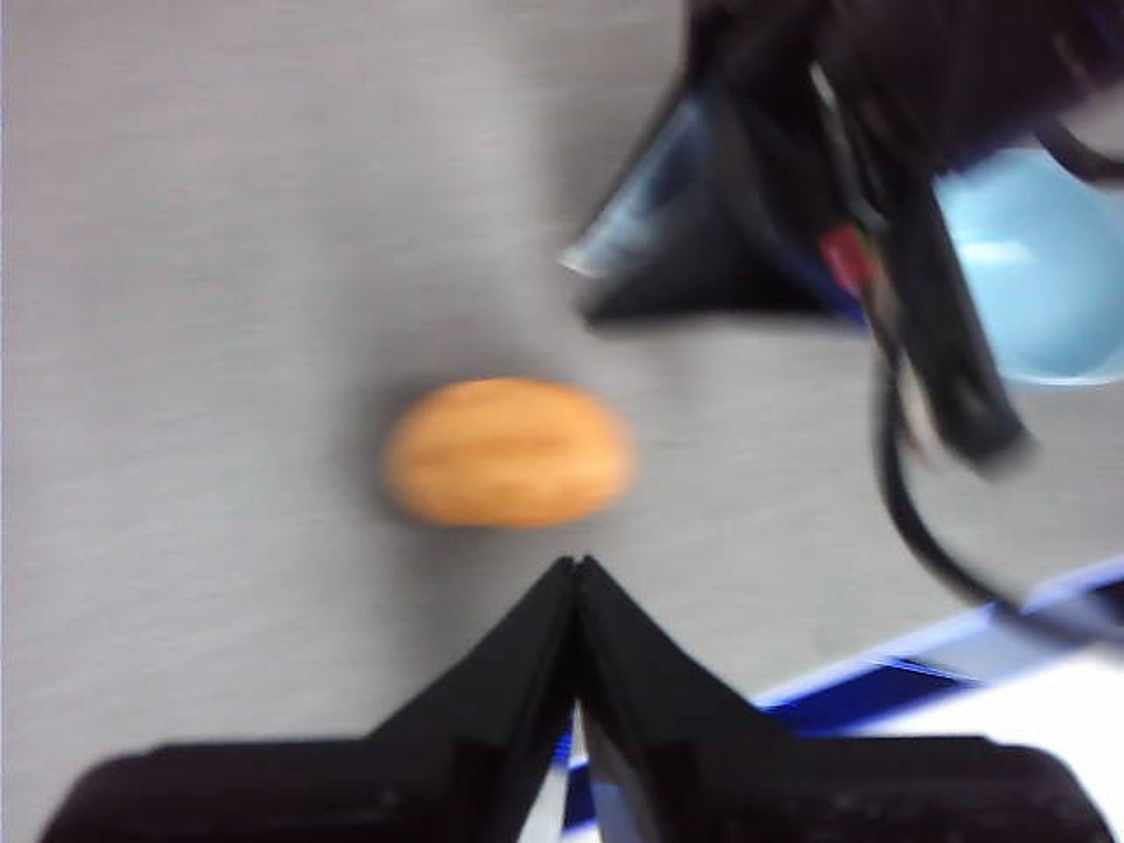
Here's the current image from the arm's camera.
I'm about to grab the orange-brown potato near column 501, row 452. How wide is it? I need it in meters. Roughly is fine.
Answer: It measures about 0.06 meters.
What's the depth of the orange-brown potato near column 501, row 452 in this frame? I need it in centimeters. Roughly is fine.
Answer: Depth: 30 centimeters.
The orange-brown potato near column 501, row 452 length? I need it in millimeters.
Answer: Around 111 millimeters, longest side.
